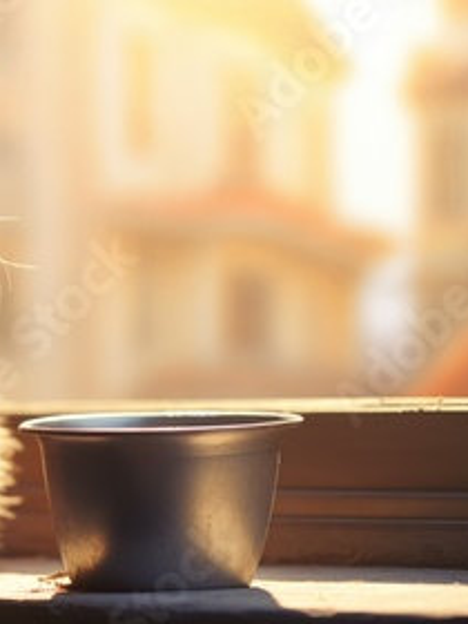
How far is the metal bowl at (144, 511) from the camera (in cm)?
84.8
